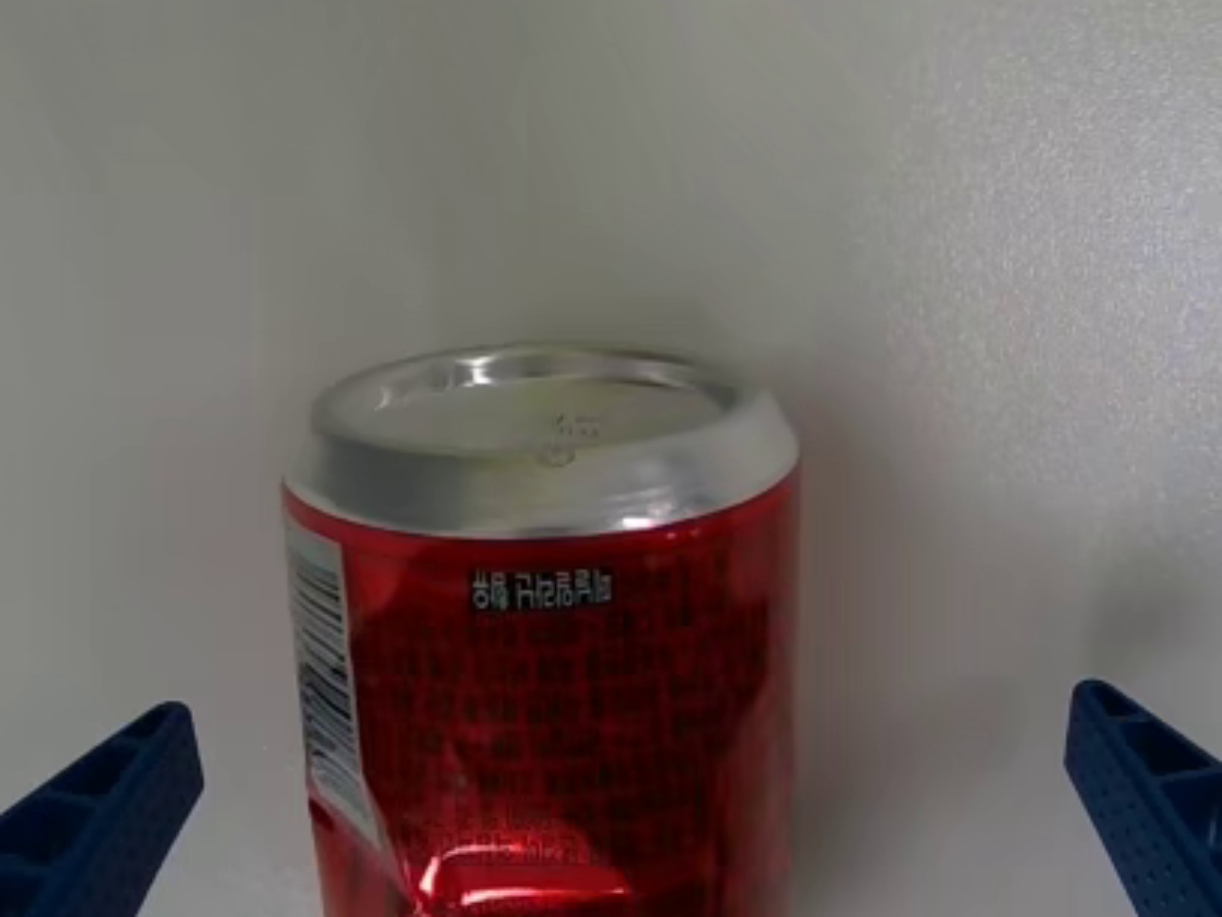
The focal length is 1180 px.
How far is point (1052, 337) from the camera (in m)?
0.135
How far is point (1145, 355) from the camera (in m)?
0.134
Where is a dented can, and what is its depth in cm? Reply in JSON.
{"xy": [555, 837], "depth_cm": 10.7}
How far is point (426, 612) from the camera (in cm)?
10.2
